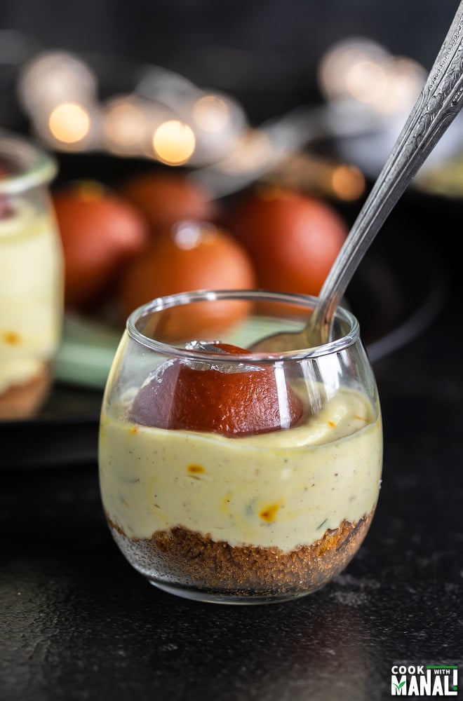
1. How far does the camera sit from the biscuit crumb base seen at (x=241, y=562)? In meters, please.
0.329 meters
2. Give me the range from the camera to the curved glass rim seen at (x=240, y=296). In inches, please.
14.0 inches
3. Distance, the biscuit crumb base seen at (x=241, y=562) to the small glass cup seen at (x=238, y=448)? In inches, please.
1.1 inches
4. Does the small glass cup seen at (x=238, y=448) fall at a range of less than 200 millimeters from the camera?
nope
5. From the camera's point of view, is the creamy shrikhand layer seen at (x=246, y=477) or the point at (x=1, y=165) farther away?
the point at (x=1, y=165)
